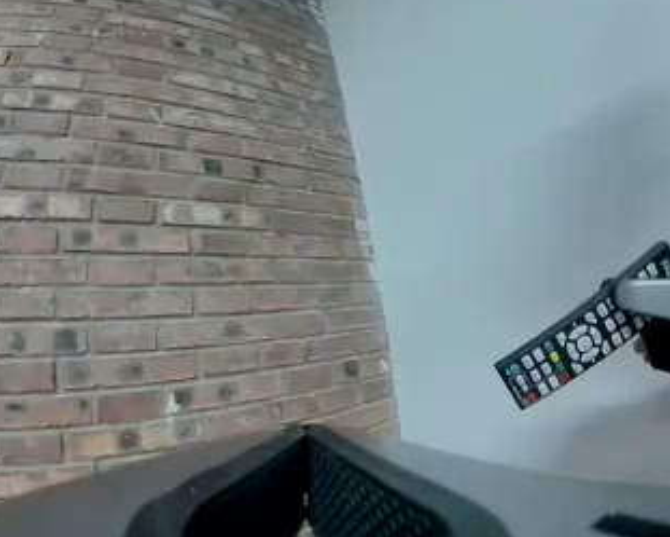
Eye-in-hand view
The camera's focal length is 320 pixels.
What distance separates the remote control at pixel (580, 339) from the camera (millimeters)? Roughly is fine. About 231 mm
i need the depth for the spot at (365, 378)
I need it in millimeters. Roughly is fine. About 767 mm
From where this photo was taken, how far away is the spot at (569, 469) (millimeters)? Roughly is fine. About 474 mm
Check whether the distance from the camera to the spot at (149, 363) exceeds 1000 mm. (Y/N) N
